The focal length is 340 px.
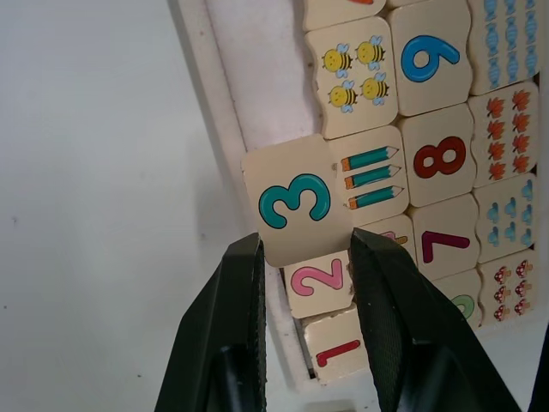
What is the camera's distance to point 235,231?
13.3 centimetres

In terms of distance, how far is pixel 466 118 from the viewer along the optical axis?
0.413ft

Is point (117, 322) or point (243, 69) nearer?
point (243, 69)

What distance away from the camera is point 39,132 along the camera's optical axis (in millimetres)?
113

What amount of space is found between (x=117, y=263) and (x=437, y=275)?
5.26 inches

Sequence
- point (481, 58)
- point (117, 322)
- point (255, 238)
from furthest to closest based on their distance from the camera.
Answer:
1. point (117, 322)
2. point (481, 58)
3. point (255, 238)

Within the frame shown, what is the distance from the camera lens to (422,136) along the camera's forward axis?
12.6 centimetres

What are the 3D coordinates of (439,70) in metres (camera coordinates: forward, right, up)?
(0.119, 0.058, 0.047)

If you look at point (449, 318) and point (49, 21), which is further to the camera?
point (49, 21)

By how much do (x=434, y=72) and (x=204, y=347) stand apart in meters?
0.115

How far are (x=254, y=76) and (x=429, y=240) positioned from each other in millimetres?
96

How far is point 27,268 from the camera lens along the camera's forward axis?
0.127m

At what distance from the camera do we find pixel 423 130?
12.5cm

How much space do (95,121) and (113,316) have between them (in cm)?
7.8

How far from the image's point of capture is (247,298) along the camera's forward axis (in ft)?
0.227

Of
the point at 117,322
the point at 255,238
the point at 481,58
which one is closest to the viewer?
the point at 255,238

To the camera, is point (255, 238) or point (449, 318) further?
point (255, 238)

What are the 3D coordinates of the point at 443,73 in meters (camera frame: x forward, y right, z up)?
(0.119, 0.060, 0.047)

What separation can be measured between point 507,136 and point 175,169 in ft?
0.419

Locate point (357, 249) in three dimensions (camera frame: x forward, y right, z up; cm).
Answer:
(9.3, 2.3, -1.2)

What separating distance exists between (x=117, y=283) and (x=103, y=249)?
0.016 metres

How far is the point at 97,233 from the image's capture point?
0.415ft

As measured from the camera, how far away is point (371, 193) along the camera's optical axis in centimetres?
13.0
